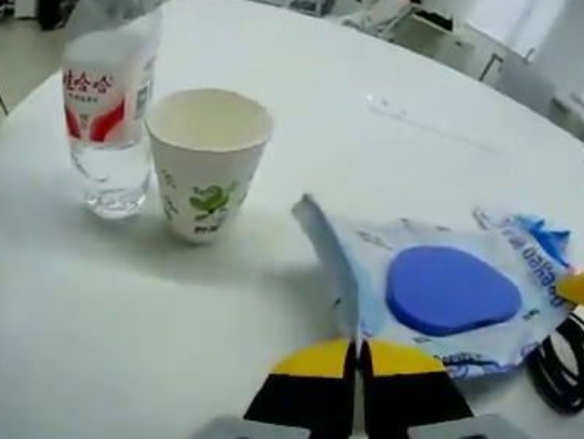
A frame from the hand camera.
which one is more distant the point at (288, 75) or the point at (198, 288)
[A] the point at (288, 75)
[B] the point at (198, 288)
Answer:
[A]
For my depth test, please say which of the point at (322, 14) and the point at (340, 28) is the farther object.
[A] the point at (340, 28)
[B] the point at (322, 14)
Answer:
[B]
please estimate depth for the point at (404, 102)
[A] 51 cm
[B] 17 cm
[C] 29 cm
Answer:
[A]
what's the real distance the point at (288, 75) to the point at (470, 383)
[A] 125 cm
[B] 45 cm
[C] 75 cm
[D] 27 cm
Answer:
[B]
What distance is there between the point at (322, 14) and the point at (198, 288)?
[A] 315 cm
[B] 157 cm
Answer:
[A]
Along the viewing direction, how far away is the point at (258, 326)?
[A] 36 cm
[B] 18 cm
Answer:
[B]
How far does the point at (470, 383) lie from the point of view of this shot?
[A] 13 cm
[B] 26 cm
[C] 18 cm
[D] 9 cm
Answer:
[C]
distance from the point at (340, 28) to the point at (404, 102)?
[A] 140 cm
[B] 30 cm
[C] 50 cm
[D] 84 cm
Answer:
[C]
